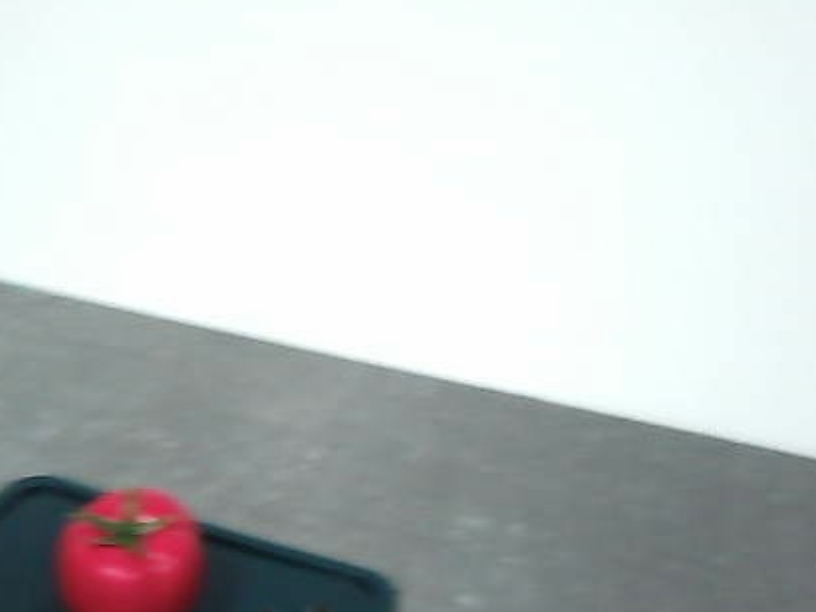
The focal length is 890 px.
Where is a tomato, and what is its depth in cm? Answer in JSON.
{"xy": [130, 549], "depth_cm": 45.3}
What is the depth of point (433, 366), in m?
0.77
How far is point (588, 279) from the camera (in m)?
0.69
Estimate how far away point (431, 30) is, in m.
0.65
